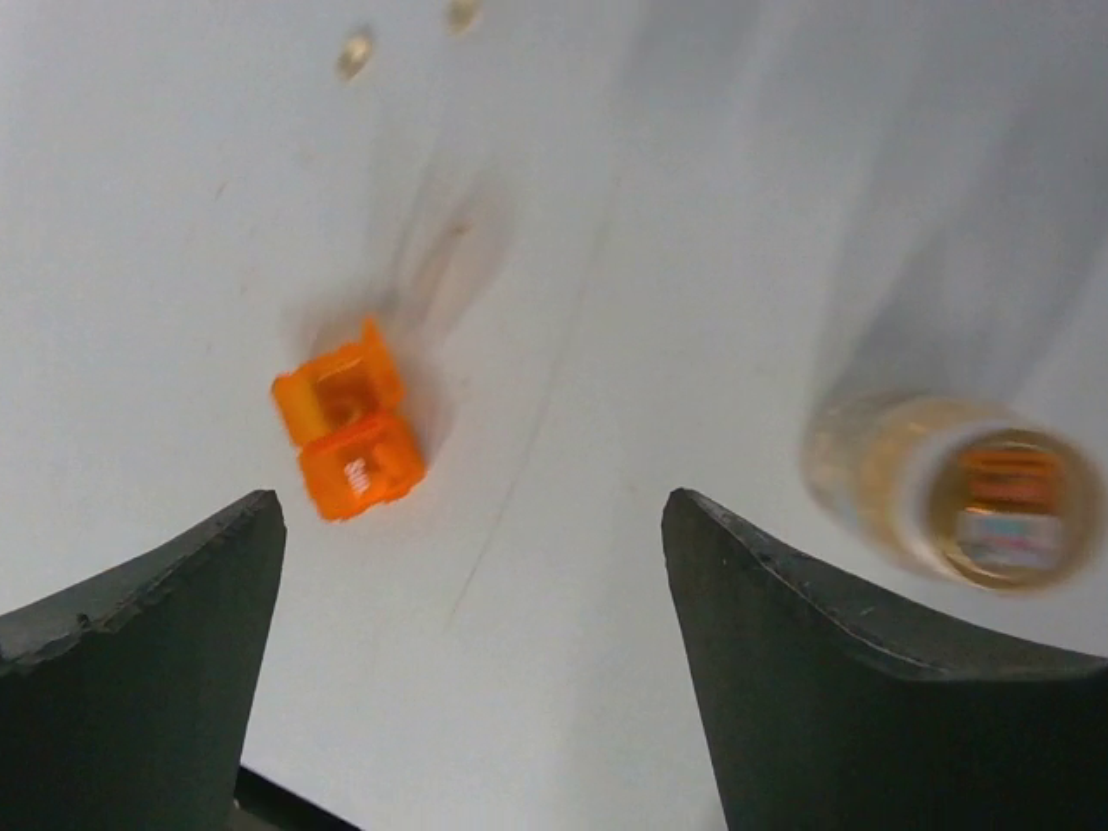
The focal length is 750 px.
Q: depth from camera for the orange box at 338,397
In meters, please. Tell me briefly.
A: Measured from the camera, the orange box at 338,397 is 0.276 meters away.
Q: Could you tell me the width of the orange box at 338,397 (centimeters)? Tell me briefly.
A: The real-world width of the orange box at 338,397 is close to 4.3 centimeters.
